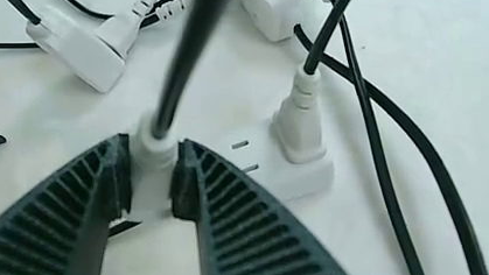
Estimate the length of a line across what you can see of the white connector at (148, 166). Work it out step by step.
True size ≈ 1.0 cm
Opposite edges: (132, 166), (173, 168)
Size in pixels = √((173 - 132)² + (168 - 166)²) = 41 px
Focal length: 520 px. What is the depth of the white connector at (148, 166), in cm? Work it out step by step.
Distance from the camera = focal length × true size / size in pixels = 520 × 1.0 / 41 = 12.7 cm
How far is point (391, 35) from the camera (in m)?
0.26
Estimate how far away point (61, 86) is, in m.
0.29
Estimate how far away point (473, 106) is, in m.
0.22
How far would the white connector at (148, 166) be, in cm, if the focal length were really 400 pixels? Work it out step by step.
Distance from the camera = focal length × true size / size in pixels = 400 × 1.0 / 41 = 9.8 cm
